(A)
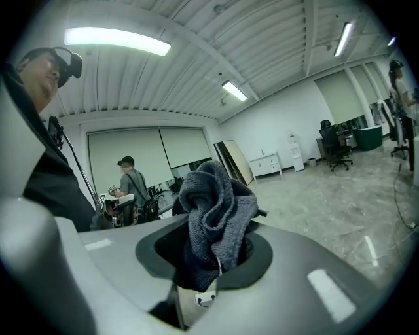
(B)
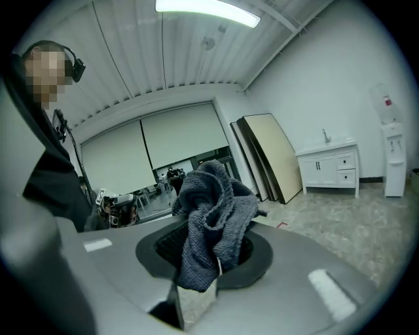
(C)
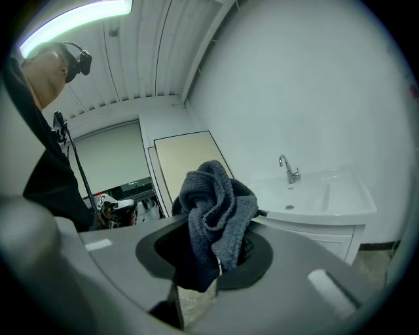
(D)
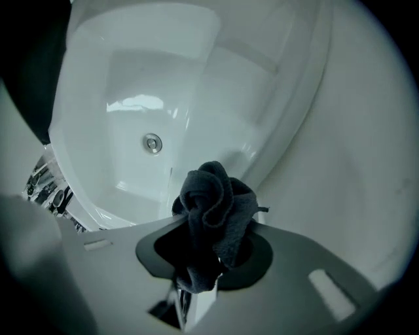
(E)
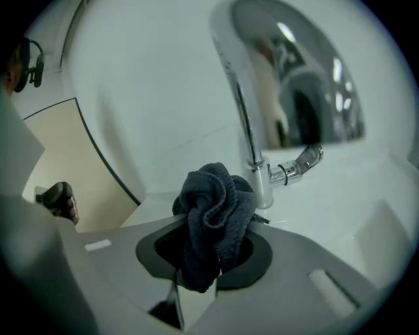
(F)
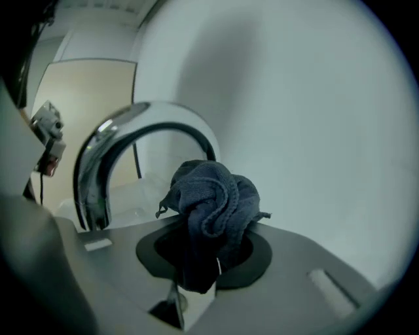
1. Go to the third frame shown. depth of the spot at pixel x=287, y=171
~0.71 m
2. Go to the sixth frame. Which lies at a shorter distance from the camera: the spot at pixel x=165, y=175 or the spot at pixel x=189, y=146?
The spot at pixel x=189, y=146
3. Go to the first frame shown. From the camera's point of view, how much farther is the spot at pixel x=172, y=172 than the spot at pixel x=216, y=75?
~0.81 m
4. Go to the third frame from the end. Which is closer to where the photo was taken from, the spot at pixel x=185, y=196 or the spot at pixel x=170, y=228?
The spot at pixel x=170, y=228
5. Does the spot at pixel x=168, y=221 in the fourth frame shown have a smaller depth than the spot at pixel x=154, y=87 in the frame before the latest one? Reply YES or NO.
YES
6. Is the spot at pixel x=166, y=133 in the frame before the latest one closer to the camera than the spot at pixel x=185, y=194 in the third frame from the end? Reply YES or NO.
NO
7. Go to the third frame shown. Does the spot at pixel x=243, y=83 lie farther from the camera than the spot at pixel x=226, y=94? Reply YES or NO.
NO
